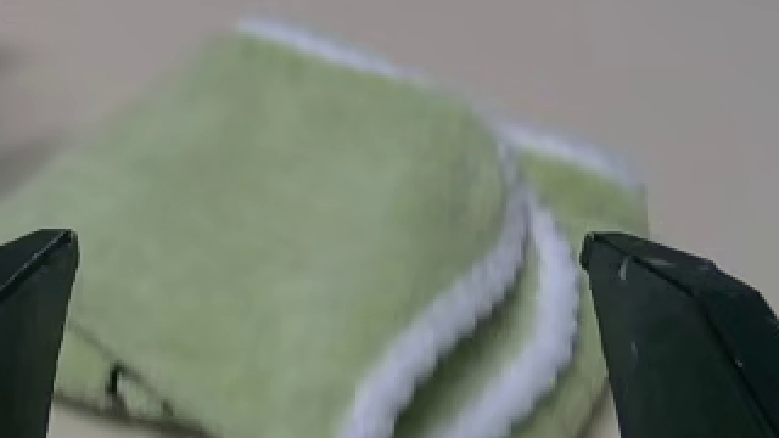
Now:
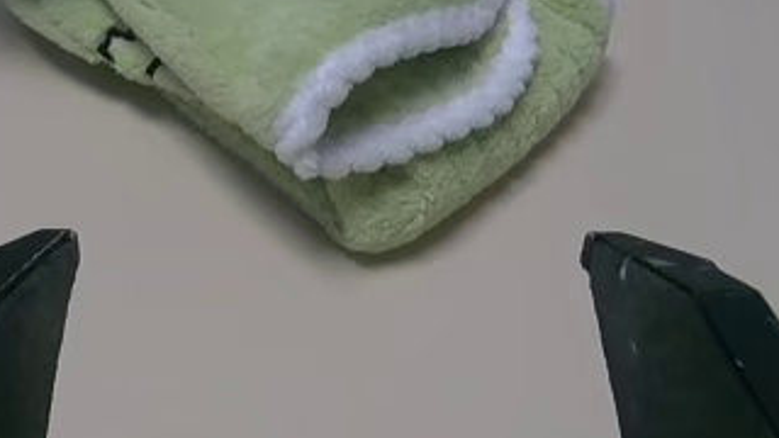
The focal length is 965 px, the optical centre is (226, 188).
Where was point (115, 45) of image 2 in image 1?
[122, 386]
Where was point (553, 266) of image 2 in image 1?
out of view
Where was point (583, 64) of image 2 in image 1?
hidden
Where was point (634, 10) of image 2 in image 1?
[659, 173]
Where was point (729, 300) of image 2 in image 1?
on the gripper
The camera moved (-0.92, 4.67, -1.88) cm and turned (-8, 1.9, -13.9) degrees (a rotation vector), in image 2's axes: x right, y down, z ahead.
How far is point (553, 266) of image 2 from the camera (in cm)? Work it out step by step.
In image 1: out of view, so can't triangulate
Depth by eye ≈ 24.6 cm
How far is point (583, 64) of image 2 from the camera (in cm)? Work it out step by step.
In image 1: hidden, so can't triangulate
Depth by eye ≈ 27.2 cm
